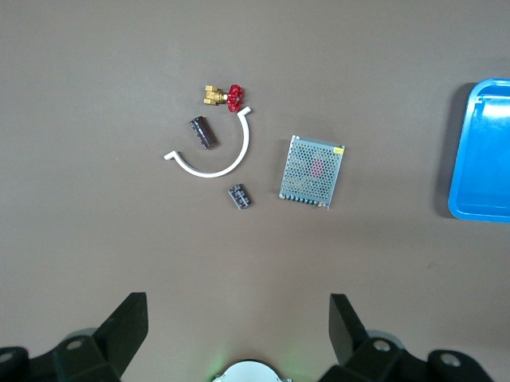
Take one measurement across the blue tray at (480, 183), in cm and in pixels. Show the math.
Physical size ≈ 25.6 cm
Edge pixels: (479, 83), (479, 220)
Apparent size = 220 - 83 = 137 px
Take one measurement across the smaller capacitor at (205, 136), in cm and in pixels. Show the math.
Physical size ≈ 6.5 cm
Edge pixels: (195, 118), (212, 147)
Apparent size = √((212 - 195)² + (147 - 118)²) = 34 px
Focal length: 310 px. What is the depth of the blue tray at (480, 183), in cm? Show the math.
Depth = focal length · physical size / apparent size = 310 · 25.6 / 137 = 57.9 cm
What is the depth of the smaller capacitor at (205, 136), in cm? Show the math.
Depth = focal length · physical size / apparent size = 310 · 6.5 / 34 = 59.3 cm
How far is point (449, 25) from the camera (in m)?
0.56
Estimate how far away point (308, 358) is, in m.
0.72
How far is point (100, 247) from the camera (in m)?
0.69
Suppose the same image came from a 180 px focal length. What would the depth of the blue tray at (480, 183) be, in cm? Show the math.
Depth = focal length · physical size / apparent size = 180 · 25.6 / 137 = 33.6 cm
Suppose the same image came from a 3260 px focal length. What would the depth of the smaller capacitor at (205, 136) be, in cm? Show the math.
Depth = focal length · physical size / apparent size = 3260 · 6.5 / 34 = 623.2 cm
